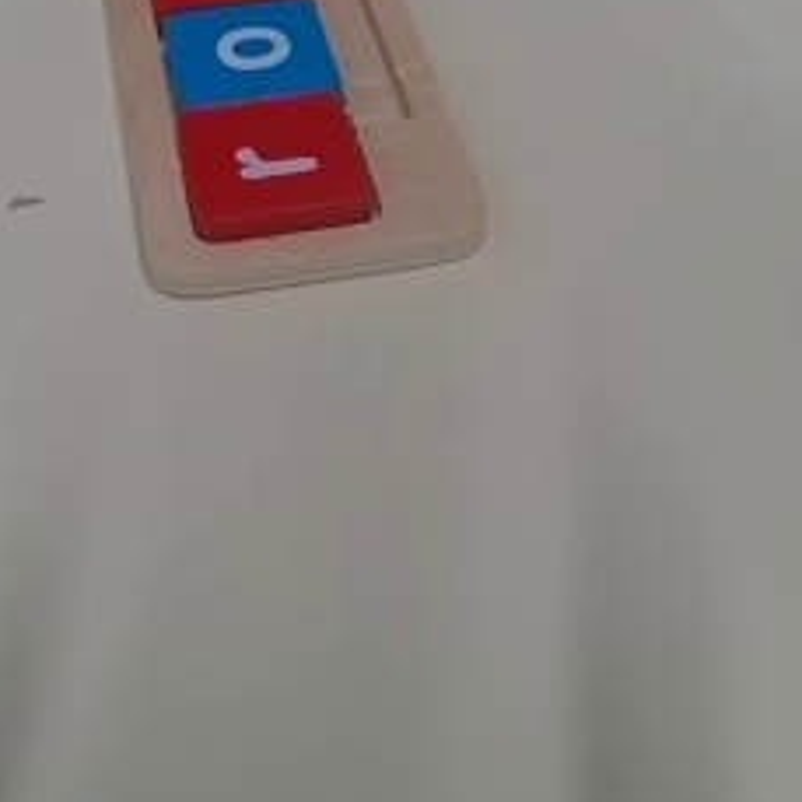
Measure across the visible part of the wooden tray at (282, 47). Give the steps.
Actual size ≈ 6.6 cm
Edges: (117, 72), (415, 28)
Apparent size = √((415 − 117)² + (72 − 28)²) = 301 px
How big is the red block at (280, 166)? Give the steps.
Actual size ≈ 3.3 cm
Edges: (188, 180), (361, 155)
Apparent size = √((361 − 188)² + (180 − 155)²) = 175 px
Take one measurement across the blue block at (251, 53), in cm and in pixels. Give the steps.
Actual size ≈ 3.3 cm
Edges: (171, 63), (327, 44)
Apparent size = √((327 − 171)² + (63 − 44)²) = 157 px
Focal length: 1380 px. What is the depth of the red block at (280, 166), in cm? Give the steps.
Depth = focal length × actual size / apparent size = 1380 × 3.3 / 175 = 26.0 cm
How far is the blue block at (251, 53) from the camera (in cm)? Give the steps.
Depth = focal length × actual size / apparent size = 1380 × 3.3 / 157 = 29.0 cm
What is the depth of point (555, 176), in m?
0.272
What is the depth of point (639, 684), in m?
0.196
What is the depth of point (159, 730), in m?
0.192
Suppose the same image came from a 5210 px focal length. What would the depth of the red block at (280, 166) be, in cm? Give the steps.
Depth = focal length × actual size / apparent size = 5210 × 3.3 / 175 = 98.2 cm
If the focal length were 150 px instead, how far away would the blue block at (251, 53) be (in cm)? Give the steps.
Depth = focal length × actual size / apparent size = 150 × 3.3 / 157 = 3.2 cm
